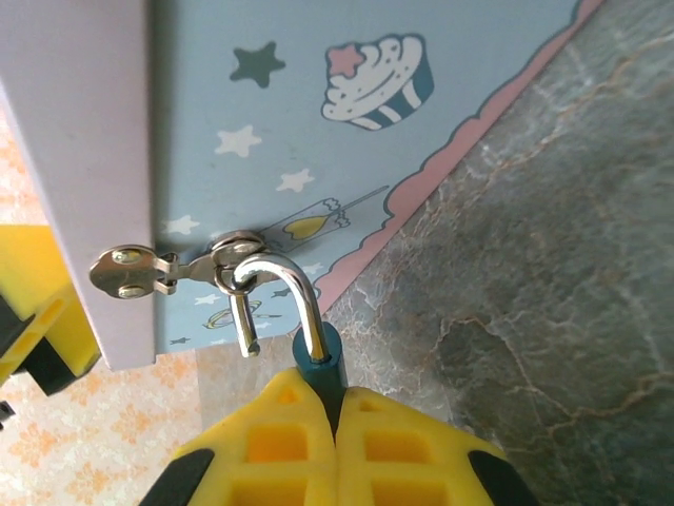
Say which is more distant from the camera: the surface at (276,139) or the tiny teal padlock located at (317,359).
The tiny teal padlock located at (317,359) is further away.

distance camera the hasp located at (132,269)
Estimated at 0.083 m.

Give me the direct distance from the tiny teal padlock located at (317,359) to the surface at (392,159).
Straight line: 0.045 m.

How far is the surface at (78,198) from me, looking through this camera?
Roughly 0.064 m.

What's the distance between the surface at (491,95) and the hasp located at (132,269)?
They're about 0.075 m apart.

How much distance separates the camera from the surface at (392,159)?
Somewhere near 0.081 m.

Can you estimate how far the surface at (297,244) is from the surface at (209,263)?
Approximately 0.022 m.

In the actual world, the surface at (78,198) is how far from the surface at (232,220)?
My estimate is 0.027 m.

